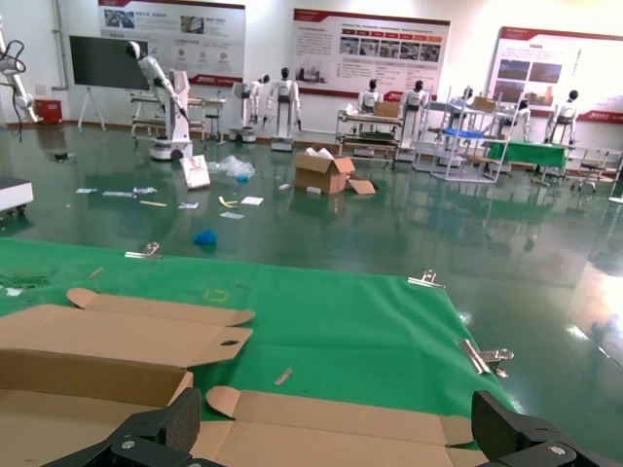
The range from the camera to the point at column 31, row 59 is 564.4 cm.
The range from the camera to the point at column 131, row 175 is 421.8 cm.
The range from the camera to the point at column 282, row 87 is 583.9 cm.
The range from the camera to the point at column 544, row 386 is 157.3 cm.
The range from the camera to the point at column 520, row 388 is 154.8 cm.
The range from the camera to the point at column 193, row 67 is 594.0 cm.
